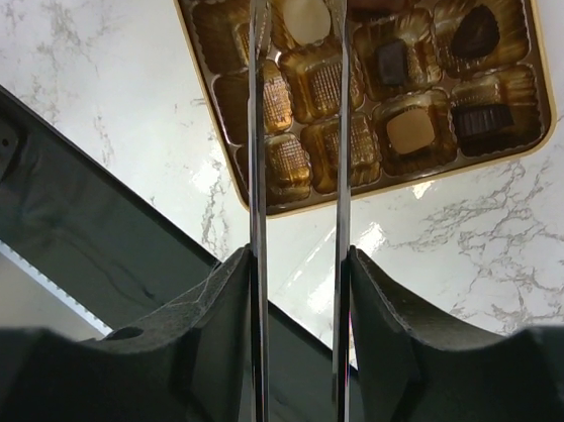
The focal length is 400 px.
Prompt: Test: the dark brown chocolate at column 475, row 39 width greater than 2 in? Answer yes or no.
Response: no

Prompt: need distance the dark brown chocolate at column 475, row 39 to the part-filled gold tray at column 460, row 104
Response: The distance is about 1.5 in.

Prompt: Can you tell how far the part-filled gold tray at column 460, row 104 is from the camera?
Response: It's 9.6 in away.

